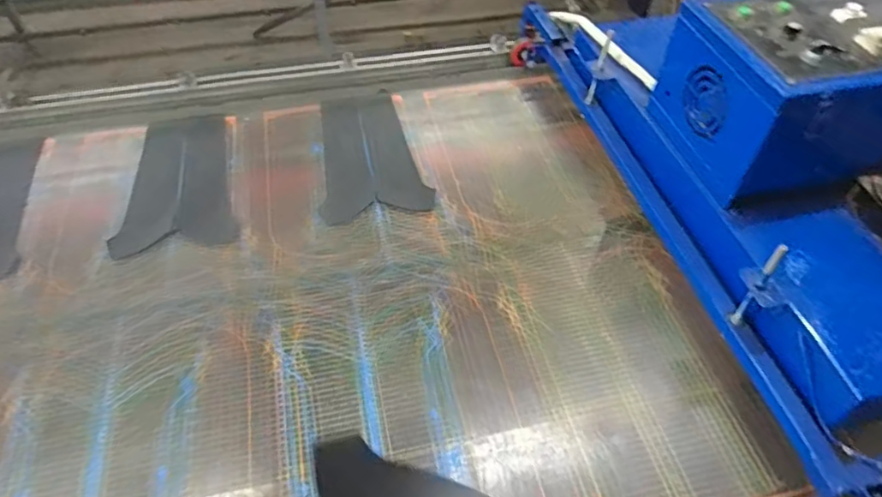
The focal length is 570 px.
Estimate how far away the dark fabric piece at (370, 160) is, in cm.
121.1
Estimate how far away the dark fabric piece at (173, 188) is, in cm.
115.4
